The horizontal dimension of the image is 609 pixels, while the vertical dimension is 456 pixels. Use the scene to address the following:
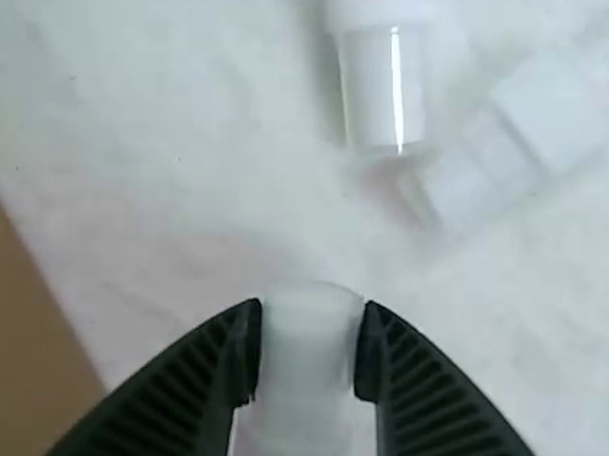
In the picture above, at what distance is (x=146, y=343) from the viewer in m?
0.174

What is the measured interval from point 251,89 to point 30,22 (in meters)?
0.059

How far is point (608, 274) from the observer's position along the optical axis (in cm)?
15.1

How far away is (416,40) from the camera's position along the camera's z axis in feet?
0.477

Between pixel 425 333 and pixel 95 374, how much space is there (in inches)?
3.51

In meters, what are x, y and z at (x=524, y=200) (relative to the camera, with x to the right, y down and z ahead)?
(0.050, -0.006, 0.151)

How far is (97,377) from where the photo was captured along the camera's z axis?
17.7 cm

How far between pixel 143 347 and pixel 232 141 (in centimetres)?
6.1

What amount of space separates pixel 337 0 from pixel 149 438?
3.94 inches

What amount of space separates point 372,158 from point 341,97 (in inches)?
0.63

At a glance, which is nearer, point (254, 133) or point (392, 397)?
point (392, 397)

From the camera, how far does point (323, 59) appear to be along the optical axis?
152mm

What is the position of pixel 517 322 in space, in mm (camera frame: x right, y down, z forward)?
(51, 23, 157)

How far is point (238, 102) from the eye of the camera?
157 mm

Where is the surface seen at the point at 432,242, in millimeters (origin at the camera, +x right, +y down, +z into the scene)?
(31, 3, 156)

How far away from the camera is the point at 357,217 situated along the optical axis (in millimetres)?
158

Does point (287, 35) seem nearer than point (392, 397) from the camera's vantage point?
No

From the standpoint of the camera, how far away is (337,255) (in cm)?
16.0

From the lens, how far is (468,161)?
15.0 centimetres

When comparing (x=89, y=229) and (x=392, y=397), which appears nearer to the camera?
(x=392, y=397)

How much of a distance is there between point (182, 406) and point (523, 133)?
95mm
